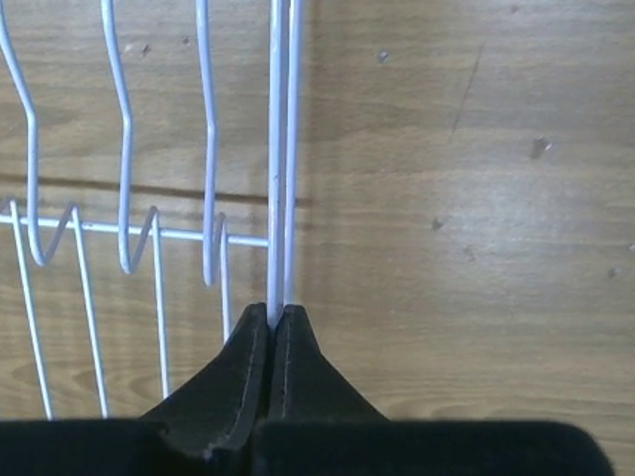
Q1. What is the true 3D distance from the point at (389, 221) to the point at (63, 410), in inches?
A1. 7.8in

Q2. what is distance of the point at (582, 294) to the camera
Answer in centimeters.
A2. 23.6cm

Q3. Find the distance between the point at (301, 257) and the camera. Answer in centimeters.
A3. 24.7cm

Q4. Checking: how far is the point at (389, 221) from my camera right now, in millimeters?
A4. 236mm

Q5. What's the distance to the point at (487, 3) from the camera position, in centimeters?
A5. 20.1cm

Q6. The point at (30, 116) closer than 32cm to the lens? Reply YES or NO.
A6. YES

